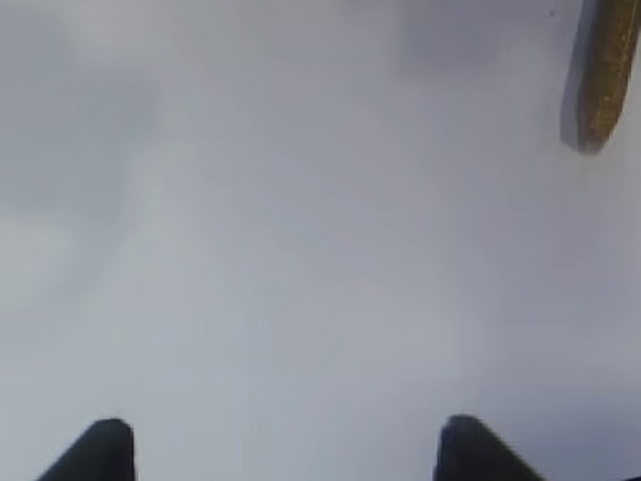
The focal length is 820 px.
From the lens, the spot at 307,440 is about 0.29 meters away.
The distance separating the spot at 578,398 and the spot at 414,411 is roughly 0.06 meters.
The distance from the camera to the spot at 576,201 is 0.29 meters.
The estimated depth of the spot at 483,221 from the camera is 0.29 meters.
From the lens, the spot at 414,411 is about 0.29 meters away.
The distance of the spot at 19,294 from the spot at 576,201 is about 0.19 meters.
